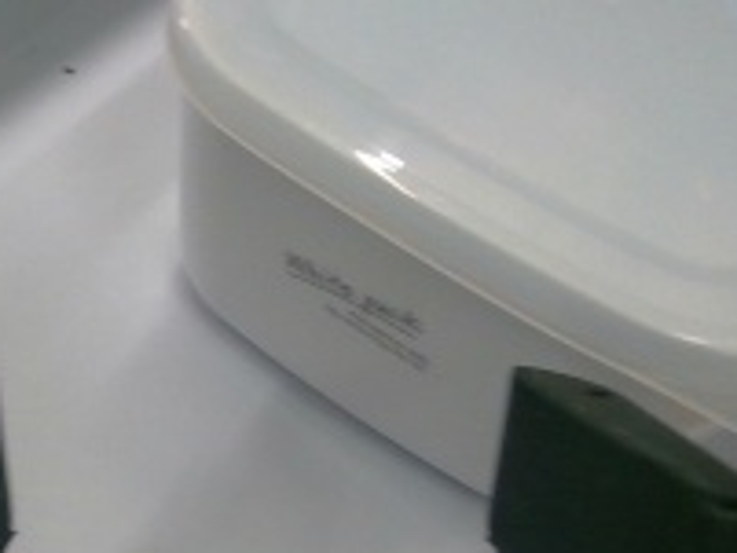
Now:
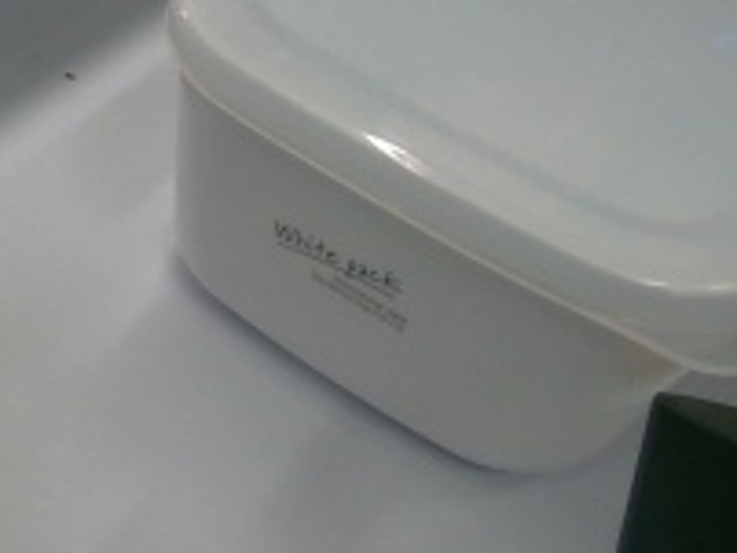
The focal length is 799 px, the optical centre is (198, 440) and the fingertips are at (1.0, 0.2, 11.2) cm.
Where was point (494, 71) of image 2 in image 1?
[522, 87]
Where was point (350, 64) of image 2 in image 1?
[364, 83]
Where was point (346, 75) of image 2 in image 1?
[360, 96]
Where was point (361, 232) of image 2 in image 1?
[376, 268]
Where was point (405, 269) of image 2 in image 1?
[424, 309]
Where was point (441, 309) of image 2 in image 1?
[463, 352]
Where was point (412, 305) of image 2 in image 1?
[433, 346]
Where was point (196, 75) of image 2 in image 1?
[198, 96]
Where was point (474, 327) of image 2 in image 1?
[498, 371]
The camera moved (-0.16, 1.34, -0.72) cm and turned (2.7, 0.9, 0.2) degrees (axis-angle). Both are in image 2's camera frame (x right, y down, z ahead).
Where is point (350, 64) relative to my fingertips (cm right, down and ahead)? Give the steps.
In image 1: (364, 83)
Lens distortion: small
Without the rotation = (364, 83) rotated by (-2.7, -0.9, -0.2) degrees = (347, 128)
Disparity in y = 128 − 64 = 64 px
Pixels from centre = 128 − 440 = -312 px
Depth = (focal length × move down − pixels from centre × move ahead) ÷ disparity = (799 × 1.34 − (-312) × (-0.72)) ÷ 64 = (1070.66 − 224.64) ÷ 64 = 846.02 ÷ 64 = 13.2 cm
Right of the camera = (x − centre x) × depth ÷ focal length = (350 − 198) × 13.2 ÷ 799 = 2.5 cm
Down from the camera = (y − centre y) × depth ÷ focal length = (64 − 440) × 13.2 ÷ 799 = -6.2 cm
Offset = (right, down, depth) − fingertips = (2.5, -6.2, 13.2) − (1.0, 0.2, 11.2) = (1.5, -6.4, 2.0) cm
Is that point where the fingertips would close? no
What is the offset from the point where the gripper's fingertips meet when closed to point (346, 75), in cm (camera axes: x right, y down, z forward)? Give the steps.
In image 1: (360, 96)
Lens distortion: small
Without the rotation = (360, 96) rotated by (-2.7, -0.9, -0.2) degrees = (343, 140)
Disparity in y = 140 − 75 = 65 px
Pixels from centre = 140 − 440 = -300 px
Depth = (focal length × move down − pixels from centre × move ahead) ÷ disparity = (799 × 1.34 − (-300) × (-0.72)) ÷ 65 = (1070.66 − 216) ÷ 65 = 854.66 ÷ 65 = 13.1 cm
Right of the camera = (x − centre x) × depth ÷ focal length = (346 − 198) × 13.1 ÷ 799 = 2.4 cm
Down from the camera = (y − centre y) × depth ÷ focal length = (75 − 440) × 13.1 ÷ 799 = -6.0 cm
Offset = (right, down, depth) − fingertips = (2.4, -6.0, 13.1) − (1.0, 0.2, 11.2) = (1.4, -6.2, 1.9) cm
Is that point where the fingertips would close? no
